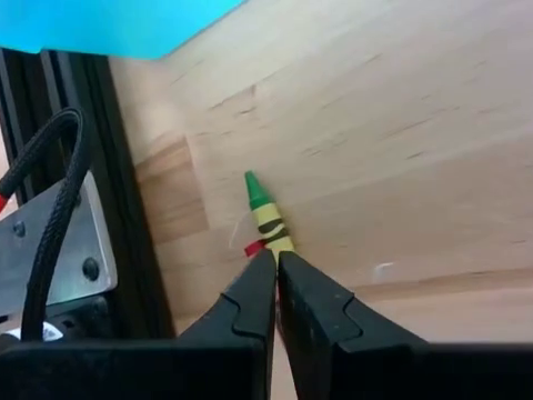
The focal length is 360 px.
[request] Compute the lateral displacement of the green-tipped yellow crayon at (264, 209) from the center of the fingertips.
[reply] Left 0.3 cm.
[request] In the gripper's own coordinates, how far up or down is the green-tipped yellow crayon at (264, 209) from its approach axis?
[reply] Up 1.2 cm.
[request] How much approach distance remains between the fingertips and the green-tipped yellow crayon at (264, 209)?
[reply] ~1.8 cm.
